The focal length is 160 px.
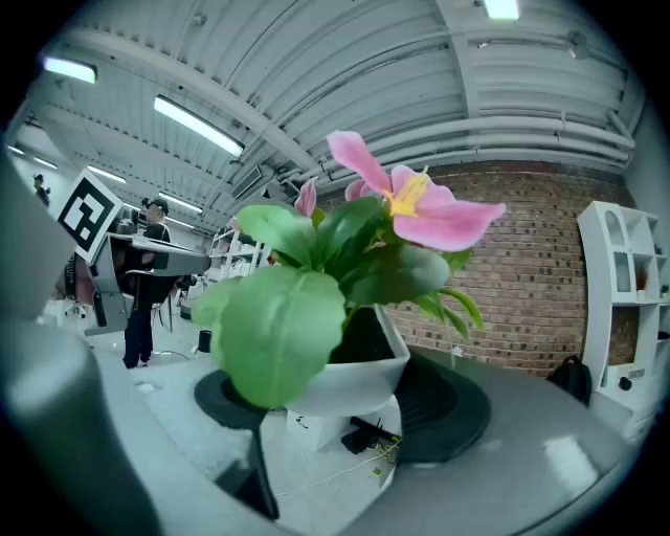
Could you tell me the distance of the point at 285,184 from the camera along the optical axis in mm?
2233

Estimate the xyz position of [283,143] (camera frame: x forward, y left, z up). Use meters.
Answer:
(1.619, 0.663, 1.501)

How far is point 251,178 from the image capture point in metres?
2.20

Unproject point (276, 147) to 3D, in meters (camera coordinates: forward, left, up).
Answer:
(1.654, 0.756, 1.492)

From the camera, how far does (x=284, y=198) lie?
2.56 m

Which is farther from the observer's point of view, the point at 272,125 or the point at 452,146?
the point at 272,125

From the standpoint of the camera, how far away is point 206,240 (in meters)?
4.29

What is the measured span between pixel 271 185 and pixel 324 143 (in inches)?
39.54

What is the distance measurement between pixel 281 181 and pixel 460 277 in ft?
8.38

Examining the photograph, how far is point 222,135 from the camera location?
1.26m

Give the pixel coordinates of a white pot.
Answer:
[351, 382]

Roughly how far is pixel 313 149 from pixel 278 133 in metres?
0.51

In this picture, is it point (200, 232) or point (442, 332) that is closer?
point (442, 332)

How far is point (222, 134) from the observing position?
4.128ft

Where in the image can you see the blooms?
(403,204)

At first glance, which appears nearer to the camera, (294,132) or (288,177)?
(294,132)

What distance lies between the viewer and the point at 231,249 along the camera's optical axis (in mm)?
2136

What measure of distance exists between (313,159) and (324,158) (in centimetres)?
44.3

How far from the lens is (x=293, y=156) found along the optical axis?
1777 millimetres
